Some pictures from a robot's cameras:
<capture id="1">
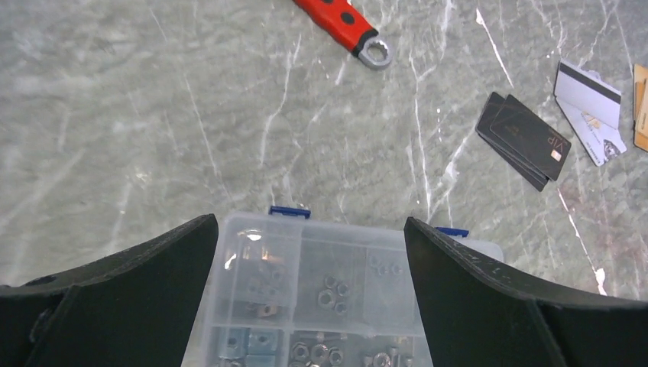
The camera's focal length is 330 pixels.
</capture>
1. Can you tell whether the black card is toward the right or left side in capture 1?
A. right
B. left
A.
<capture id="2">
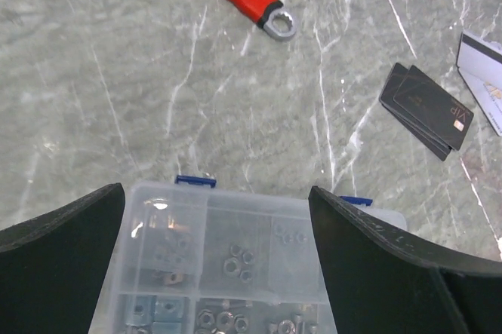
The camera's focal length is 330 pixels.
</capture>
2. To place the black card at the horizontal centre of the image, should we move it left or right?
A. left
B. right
A.
